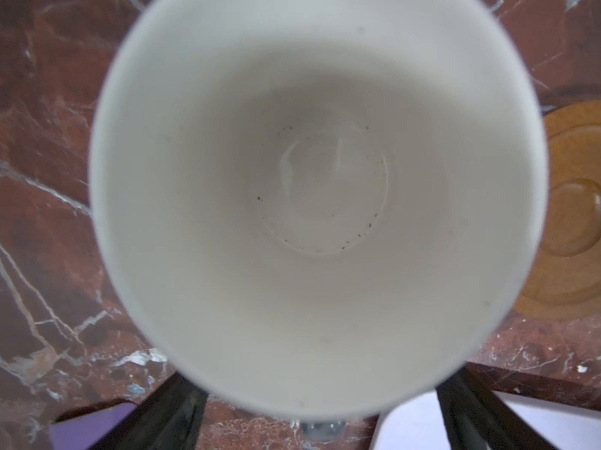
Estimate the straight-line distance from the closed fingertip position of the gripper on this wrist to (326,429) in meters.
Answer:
0.116

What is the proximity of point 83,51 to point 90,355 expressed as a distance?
0.549ft

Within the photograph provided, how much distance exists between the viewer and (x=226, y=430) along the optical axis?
182 millimetres

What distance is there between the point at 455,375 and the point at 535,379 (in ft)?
0.466

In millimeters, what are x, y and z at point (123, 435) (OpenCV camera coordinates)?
(-41, 46, 63)

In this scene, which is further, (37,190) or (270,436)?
(270,436)

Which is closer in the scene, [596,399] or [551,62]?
[551,62]

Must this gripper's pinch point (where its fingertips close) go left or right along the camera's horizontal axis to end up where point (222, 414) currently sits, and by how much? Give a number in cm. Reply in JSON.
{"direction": "left", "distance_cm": 6.0}

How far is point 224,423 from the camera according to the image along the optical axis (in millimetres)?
181

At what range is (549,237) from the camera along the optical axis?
127 mm

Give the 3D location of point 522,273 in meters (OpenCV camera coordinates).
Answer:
(0.044, 0.009, 0.046)

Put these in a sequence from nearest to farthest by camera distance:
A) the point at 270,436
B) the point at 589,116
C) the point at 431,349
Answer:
1. the point at 431,349
2. the point at 589,116
3. the point at 270,436

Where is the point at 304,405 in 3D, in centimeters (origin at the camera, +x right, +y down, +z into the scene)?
(0.1, 3.9, 5.9)

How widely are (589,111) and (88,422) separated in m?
0.334

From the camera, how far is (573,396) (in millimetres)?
153

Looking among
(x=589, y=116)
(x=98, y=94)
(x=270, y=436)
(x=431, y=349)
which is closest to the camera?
(x=431, y=349)

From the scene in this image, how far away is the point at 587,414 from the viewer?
0.471 ft

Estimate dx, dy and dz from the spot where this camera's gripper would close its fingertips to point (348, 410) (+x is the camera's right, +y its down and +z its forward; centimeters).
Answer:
(0.3, -1.1, -3.7)

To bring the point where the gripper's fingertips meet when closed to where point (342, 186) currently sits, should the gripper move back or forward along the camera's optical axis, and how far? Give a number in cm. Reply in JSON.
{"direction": "forward", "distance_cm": 3.5}

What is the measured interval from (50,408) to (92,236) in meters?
0.126

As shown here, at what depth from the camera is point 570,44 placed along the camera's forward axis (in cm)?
11.3

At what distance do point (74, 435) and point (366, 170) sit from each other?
24.6cm

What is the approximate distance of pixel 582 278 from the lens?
12.8 cm

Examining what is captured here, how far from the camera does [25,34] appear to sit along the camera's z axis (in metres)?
0.138

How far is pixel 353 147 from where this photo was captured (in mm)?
123

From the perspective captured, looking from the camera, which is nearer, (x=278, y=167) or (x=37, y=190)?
(x=278, y=167)

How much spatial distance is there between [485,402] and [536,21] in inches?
6.27
